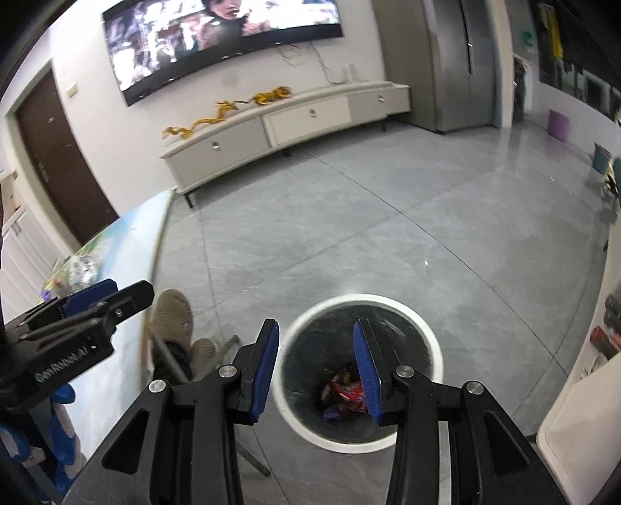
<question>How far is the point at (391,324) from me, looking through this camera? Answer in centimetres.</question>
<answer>38.0</answer>
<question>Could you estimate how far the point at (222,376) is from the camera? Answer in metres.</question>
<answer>0.073</answer>
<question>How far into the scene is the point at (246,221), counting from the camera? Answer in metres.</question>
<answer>1.086</answer>
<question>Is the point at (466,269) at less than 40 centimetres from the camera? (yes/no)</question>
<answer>No.</answer>
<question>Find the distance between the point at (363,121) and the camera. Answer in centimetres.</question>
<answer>147.8</answer>
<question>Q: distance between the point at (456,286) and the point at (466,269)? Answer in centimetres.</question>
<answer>8.8</answer>
